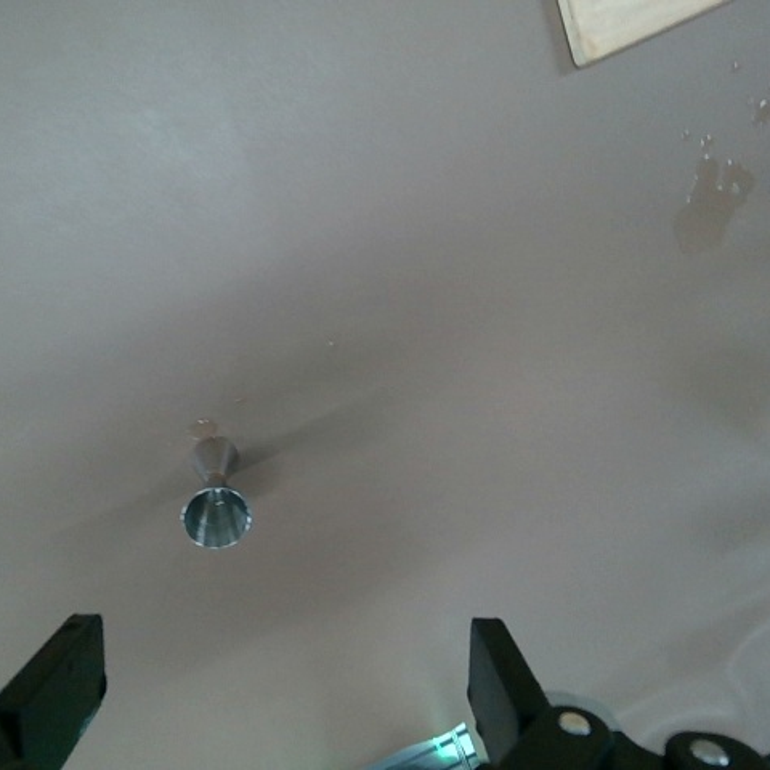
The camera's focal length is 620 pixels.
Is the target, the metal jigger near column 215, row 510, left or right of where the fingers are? Left
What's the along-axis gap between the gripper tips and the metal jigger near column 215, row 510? 0.288 meters
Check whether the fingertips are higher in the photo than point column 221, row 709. Yes
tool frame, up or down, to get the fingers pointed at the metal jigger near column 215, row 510 Down
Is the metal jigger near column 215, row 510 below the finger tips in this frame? No
